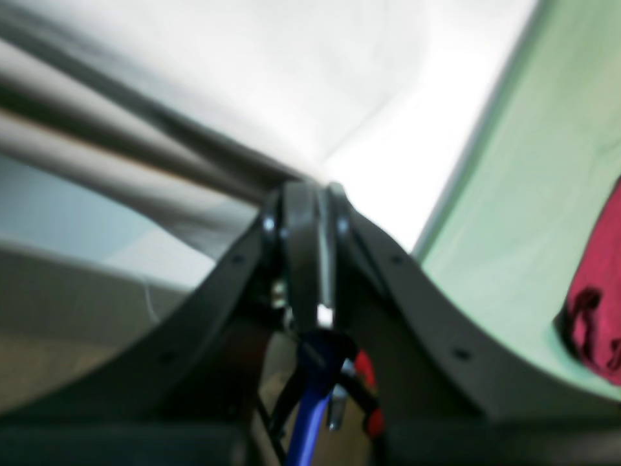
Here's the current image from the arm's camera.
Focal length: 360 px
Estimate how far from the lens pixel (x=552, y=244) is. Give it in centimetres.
31.6
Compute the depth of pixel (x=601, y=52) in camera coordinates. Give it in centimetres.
27.7
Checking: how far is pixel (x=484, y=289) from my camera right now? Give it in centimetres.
29.0
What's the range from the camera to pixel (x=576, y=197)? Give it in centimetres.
31.2
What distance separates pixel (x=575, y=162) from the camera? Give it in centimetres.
29.7
